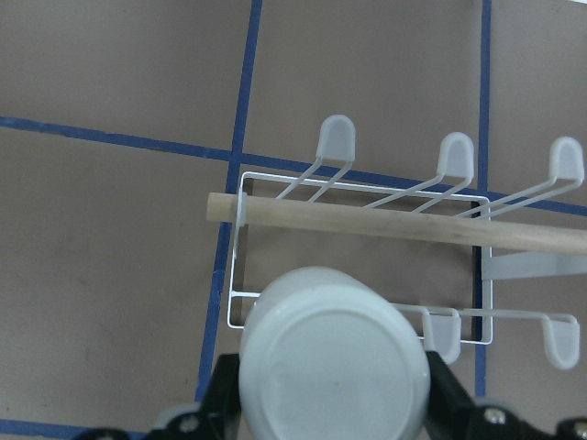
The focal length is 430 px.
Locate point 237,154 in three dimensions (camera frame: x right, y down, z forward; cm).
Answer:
(-5.2, -5.9, 38.2)

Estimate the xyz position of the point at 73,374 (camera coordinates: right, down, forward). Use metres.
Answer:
(-0.173, 0.121, 0.332)

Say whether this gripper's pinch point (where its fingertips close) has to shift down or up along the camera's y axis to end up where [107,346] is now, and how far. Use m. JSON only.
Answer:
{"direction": "down", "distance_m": 0.043}

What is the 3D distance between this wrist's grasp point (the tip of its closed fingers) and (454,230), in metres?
0.097

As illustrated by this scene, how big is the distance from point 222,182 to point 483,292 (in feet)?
0.835

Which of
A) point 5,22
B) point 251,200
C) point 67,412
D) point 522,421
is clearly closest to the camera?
point 522,421

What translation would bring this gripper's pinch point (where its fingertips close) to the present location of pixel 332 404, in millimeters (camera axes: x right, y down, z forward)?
(0, 2, -22)

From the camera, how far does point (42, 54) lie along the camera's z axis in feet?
1.236

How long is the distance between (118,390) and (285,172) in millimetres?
225

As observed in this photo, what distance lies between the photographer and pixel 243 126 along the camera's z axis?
0.388 m

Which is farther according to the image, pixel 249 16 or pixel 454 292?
pixel 249 16

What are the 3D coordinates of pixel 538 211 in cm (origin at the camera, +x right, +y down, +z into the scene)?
(23.4, -0.8, 41.0)

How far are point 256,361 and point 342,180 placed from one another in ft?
0.900

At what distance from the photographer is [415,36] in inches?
16.91

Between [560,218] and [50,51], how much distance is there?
49.9cm

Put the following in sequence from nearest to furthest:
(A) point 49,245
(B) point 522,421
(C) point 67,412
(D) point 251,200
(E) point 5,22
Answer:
(B) point 522,421 → (D) point 251,200 → (C) point 67,412 → (A) point 49,245 → (E) point 5,22

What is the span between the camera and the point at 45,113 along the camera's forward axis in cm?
36.7

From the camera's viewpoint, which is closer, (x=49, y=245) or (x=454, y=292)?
(x=49, y=245)

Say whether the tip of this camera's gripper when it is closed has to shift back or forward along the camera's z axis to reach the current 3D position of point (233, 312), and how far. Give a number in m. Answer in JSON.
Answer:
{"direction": "forward", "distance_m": 0.195}

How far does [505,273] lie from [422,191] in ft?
0.331

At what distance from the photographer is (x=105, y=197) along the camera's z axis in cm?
36.0

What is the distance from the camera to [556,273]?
0.296m

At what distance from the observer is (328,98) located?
0.404 meters

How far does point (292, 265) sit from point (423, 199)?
0.138 meters

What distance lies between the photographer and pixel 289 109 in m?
0.397

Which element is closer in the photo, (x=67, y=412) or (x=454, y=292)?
(x=67, y=412)

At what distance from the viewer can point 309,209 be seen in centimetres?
20.3
